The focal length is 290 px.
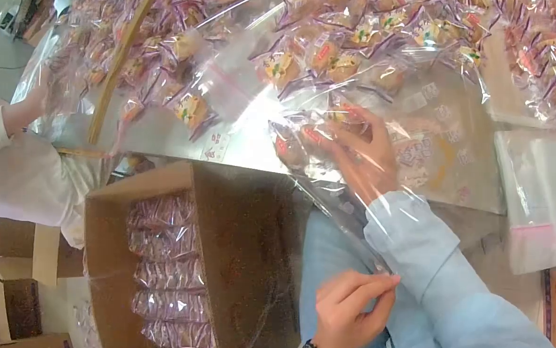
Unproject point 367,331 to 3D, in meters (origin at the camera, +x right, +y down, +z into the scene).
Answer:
(0.092, 0.168, 0.266)

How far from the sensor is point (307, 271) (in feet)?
1.75

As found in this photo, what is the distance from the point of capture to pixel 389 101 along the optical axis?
43.9cm

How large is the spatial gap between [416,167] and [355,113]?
0.426 feet

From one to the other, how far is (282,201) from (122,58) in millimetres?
803

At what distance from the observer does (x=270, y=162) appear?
50.4 cm

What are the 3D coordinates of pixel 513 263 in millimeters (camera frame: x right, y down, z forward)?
(360, 131, 323)

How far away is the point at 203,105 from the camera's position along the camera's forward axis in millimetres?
511

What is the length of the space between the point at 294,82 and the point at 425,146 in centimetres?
25.3

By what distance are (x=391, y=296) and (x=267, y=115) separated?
0.36 meters

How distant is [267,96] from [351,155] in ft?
0.68

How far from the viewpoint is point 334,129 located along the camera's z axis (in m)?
0.41

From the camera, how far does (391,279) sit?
10.62 inches

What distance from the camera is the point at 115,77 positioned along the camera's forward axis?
17.11 inches

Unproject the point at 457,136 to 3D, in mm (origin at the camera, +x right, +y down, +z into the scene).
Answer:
(286, -70, 404)

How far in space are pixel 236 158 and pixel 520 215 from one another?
48.6 cm

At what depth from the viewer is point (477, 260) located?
2.880 feet

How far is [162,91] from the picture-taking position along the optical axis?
0.55m
